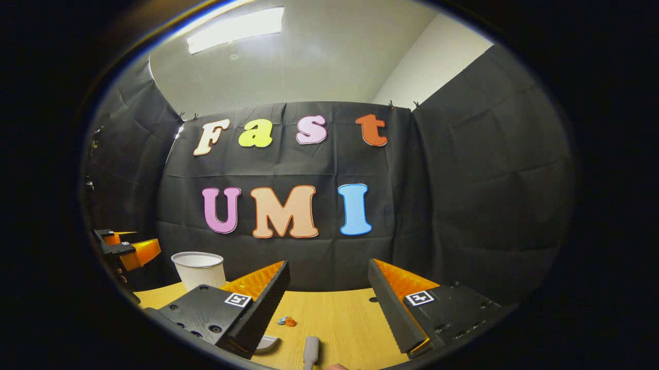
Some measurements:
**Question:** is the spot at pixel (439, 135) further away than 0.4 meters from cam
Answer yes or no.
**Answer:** Yes

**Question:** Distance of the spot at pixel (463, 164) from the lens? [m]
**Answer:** 0.66

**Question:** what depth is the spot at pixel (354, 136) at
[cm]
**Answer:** 100

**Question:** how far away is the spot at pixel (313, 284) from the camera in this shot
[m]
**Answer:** 0.74

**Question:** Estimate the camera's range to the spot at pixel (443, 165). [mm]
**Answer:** 819

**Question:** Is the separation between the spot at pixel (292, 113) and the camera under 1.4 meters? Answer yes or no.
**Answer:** Yes

